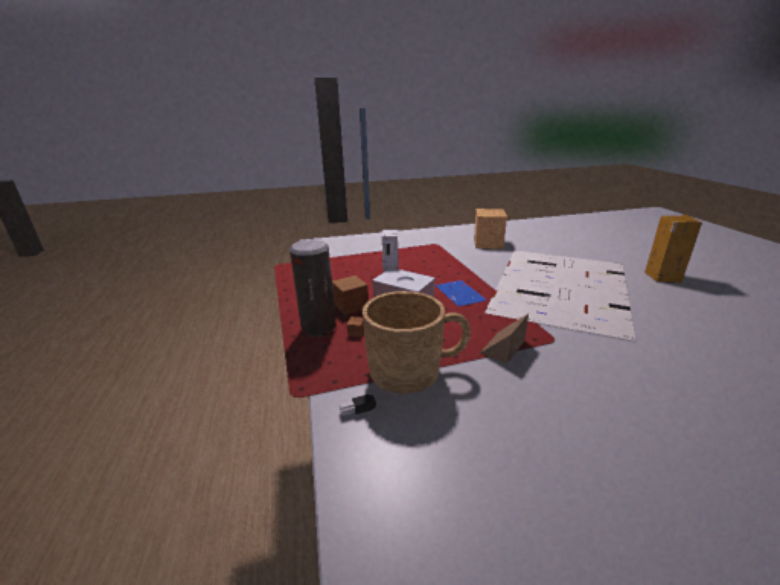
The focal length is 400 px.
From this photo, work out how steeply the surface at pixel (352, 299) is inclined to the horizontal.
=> Approximately 90°.
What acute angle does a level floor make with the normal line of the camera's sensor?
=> Approximately 27°.
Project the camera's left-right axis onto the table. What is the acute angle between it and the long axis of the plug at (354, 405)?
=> Approximately 21°.
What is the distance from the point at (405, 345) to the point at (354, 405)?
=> Approximately 0.089 m.
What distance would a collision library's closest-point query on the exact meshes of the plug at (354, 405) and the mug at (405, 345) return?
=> Approximately 0.022 m.
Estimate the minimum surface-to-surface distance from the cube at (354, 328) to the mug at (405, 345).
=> Approximately 0.053 m.
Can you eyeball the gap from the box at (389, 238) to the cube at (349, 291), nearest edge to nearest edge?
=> Approximately 0.065 m.
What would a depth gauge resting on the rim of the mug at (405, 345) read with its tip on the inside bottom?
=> Approximately 0.086 m.
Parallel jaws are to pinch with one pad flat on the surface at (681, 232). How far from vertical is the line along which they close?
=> Approximately 90°.
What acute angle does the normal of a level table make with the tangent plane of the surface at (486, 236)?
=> Approximately 0°.
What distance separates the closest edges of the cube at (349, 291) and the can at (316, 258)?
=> Approximately 0.025 m.
